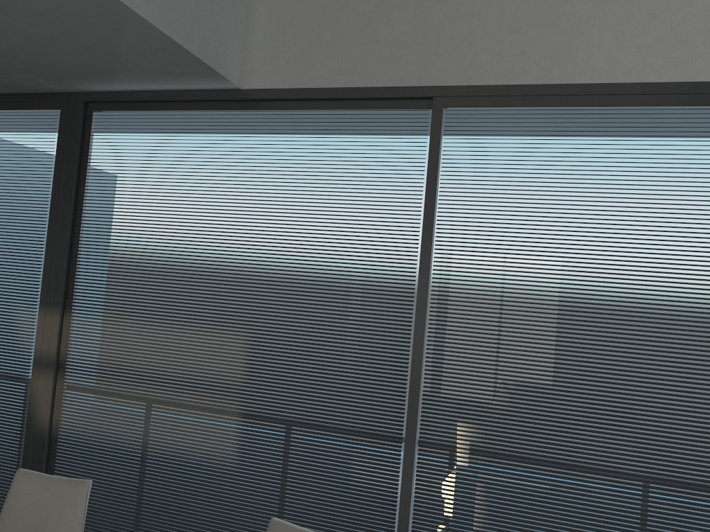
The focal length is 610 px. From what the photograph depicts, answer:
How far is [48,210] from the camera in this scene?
338 cm

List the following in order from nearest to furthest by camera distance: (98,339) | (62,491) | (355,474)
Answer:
(62,491) → (355,474) → (98,339)

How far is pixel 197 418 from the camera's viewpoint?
302 centimetres

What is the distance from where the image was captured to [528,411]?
2574 millimetres

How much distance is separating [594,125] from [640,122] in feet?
0.58

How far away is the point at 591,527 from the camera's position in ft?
8.12

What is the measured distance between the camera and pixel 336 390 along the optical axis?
283 cm

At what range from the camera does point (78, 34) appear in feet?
8.34

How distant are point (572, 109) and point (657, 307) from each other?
887 mm

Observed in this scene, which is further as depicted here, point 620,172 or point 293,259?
point 293,259

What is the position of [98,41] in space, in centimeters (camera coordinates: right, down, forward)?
(-108, -95, 260)

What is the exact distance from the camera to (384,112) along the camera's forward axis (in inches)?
113

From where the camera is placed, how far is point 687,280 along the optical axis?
7.99 ft

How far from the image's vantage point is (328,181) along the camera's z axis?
9.62 ft

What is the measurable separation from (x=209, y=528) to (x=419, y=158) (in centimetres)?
203

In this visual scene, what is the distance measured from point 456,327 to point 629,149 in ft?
3.36

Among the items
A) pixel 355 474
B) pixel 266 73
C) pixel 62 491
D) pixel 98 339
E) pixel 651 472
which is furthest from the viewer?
pixel 98 339

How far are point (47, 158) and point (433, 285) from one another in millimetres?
2272

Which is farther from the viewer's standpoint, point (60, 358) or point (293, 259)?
point (60, 358)

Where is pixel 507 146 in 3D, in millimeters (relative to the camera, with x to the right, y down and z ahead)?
(665, -520, 2673)

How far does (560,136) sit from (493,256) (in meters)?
0.58

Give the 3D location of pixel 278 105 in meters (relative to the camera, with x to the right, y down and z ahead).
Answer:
(-0.38, -0.79, 3.03)
